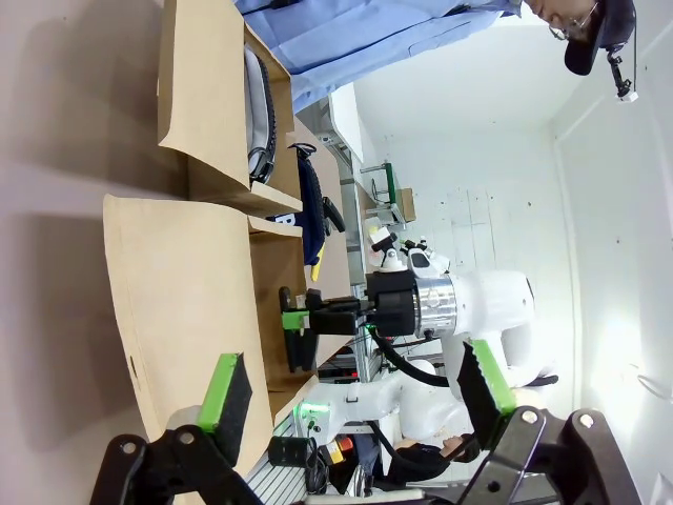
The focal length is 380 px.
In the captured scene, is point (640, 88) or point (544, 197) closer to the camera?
point (640, 88)

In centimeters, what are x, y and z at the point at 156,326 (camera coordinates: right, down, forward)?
(-12.5, 4.7, 24.2)

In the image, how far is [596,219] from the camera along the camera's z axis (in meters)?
2.58

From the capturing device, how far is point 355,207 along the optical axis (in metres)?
2.20

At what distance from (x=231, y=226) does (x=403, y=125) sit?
3.37 meters

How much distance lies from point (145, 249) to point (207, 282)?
0.08 metres

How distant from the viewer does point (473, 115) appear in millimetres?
3160

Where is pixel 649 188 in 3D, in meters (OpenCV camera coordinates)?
(1.980, -0.438, 1.804)

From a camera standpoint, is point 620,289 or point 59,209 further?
point 620,289

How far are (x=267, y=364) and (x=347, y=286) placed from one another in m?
0.63

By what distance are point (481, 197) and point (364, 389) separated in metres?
2.77

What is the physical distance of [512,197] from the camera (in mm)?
3251

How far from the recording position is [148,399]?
0.711ft

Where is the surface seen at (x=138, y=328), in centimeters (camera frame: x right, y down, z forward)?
(-13.0, 4.6, 22.5)

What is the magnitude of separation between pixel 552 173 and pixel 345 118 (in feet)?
8.55

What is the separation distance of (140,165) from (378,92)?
292.4cm

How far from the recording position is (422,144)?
350.2cm

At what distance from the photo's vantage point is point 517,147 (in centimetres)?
325.6

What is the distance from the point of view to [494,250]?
3.27 m

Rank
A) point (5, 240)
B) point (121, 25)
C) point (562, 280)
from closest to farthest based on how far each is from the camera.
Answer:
point (5, 240)
point (121, 25)
point (562, 280)

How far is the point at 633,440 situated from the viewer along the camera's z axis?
1.89 m

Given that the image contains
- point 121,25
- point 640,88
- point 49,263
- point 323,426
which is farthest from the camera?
point 640,88
